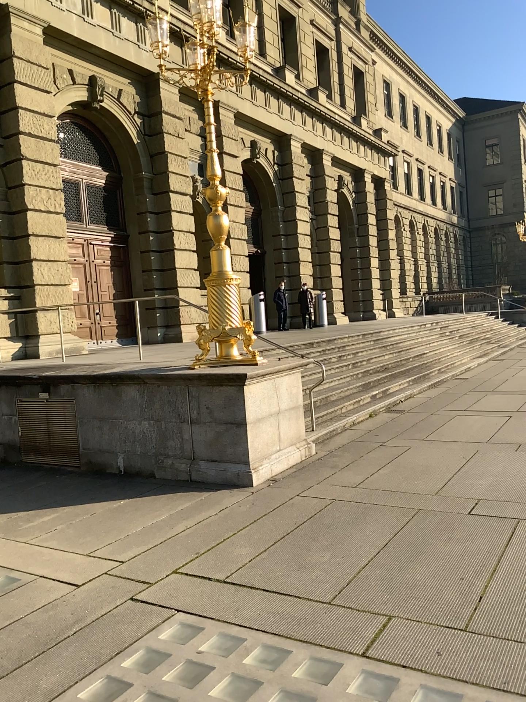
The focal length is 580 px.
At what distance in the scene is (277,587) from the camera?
345 cm

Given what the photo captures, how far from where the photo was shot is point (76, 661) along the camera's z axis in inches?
112

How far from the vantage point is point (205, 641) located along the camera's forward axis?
2.94 m

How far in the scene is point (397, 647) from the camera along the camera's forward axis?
2748 mm

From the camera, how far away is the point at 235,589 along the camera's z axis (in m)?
3.46

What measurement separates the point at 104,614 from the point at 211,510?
5.64 feet

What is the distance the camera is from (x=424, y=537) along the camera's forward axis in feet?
13.1

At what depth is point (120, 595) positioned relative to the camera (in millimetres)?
3510

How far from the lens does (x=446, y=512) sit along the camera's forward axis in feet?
14.4

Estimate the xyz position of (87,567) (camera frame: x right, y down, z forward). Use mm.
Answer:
(-1173, 1509, 3920)

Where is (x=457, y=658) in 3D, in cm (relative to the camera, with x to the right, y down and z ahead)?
(88, 142, 262)

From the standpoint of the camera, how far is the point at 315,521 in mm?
4469

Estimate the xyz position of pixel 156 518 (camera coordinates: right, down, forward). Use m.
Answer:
(-0.88, 1.46, 4.86)

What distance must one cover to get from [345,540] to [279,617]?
3.50 feet
